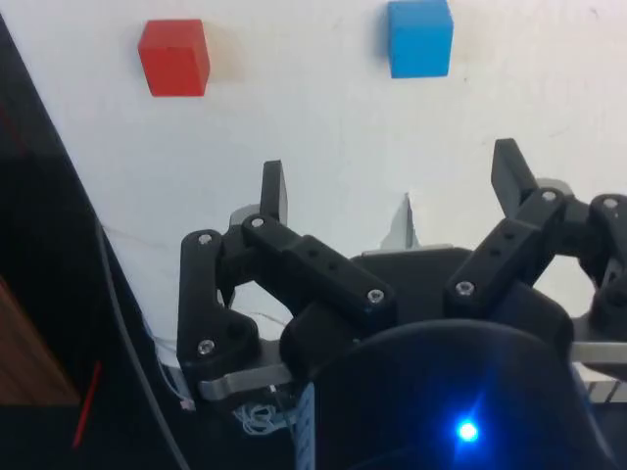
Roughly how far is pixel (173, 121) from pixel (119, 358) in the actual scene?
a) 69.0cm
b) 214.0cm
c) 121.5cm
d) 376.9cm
a)
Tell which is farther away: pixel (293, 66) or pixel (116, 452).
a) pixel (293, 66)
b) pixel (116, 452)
b)
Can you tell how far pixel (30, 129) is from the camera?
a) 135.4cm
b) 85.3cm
a)
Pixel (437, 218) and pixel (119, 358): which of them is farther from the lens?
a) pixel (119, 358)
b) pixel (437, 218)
a)
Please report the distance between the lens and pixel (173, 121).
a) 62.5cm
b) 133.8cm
a)
